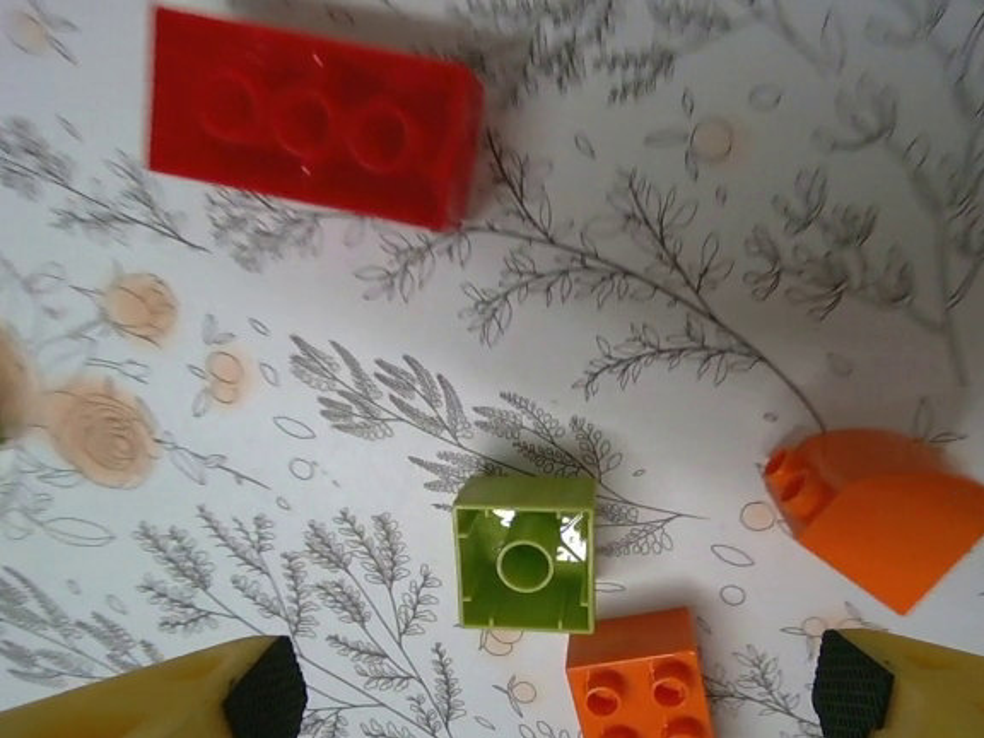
Prompt: If the photo were rotated 90 degrees counterclockwise, would the orange lego located at <636, 675> appear below or above the red lego located at <263, 110>?
Response: above

Prompt: Viewing this photo upside down, on which side of the orange lego located at <636, 675> does the red lego located at <263, 110> appear: left or right?
Response: right

